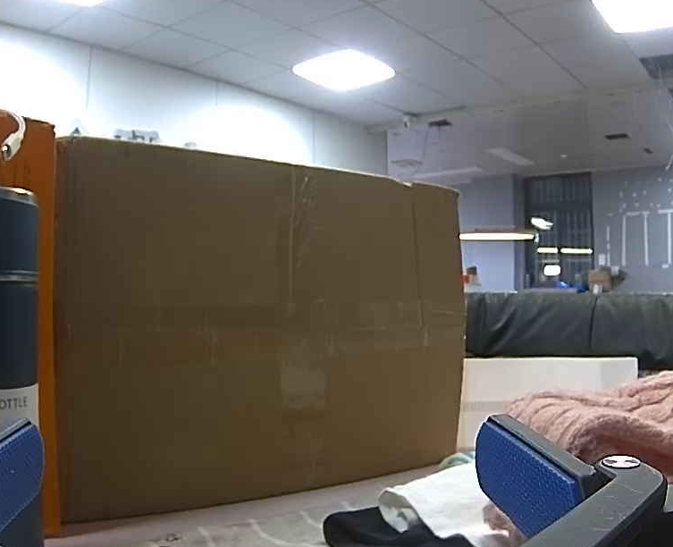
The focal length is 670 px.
What distance is pixel column 187, row 99 from the camera at? A rough figure will do. Say it as you would aloud.
Answer:
Four hundred sixty-nine centimetres
How far away from the viewer does pixel column 527, row 354 sit? A rough figure will do. Say it as you would aloud.
Answer:
One hundred ninety-two centimetres
For pixel column 383, row 316 and pixel column 542, row 250, which is farther from the camera?
Answer:
Pixel column 542, row 250
Of pixel column 366, row 13 and pixel column 41, row 183, is the latter farther from the camera?
Answer:
No
depth from camera for pixel column 109, row 108
A rough figure will do. Say it as you would aloud.
Answer:
Four hundred twenty-one centimetres
Can you measure pixel column 187, row 99 to pixel column 542, row 250? A rough figure will do. Say it as you would aloud.
Answer:
Three hundred thirty-three centimetres
For the log: distance between pixel column 527, row 354 and pixel column 366, row 13? A rough figure will do. Say it as you would aloud.
Answer:
Two hundred sixty-five centimetres
